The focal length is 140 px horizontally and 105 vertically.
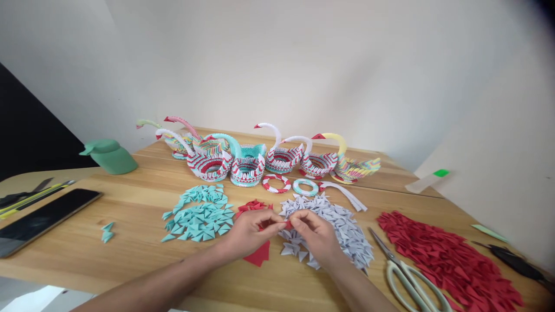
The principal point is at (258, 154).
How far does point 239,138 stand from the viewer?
750 millimetres

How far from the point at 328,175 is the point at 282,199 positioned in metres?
0.253

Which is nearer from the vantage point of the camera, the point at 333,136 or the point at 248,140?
the point at 333,136

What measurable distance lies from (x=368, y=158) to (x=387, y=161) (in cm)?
11.2

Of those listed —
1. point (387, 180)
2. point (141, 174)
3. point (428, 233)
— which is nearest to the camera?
point (428, 233)

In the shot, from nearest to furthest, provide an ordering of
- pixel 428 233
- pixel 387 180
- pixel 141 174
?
pixel 428 233
pixel 141 174
pixel 387 180

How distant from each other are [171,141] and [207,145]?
0.128 meters

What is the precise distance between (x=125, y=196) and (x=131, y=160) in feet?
0.512

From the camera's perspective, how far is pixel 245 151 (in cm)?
56.0

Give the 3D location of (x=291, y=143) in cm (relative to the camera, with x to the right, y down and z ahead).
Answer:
(16.7, -7.7, 69.6)

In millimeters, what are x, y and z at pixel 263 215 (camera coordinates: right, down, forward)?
(8, 140, 238)

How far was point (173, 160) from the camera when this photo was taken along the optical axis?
0.523 metres

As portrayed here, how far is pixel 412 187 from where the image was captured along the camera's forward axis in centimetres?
52.7

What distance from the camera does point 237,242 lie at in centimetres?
21.4

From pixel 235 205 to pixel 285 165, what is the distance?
22.7 cm

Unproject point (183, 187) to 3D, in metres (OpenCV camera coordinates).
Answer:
(-0.234, 0.130, 0.421)

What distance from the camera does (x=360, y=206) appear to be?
407 millimetres

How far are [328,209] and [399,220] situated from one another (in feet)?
0.670

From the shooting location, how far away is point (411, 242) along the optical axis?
1.045ft

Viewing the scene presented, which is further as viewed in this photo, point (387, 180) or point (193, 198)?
point (387, 180)

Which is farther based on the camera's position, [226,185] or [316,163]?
[316,163]

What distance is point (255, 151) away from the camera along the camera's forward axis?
558 mm

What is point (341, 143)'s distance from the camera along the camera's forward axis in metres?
0.462
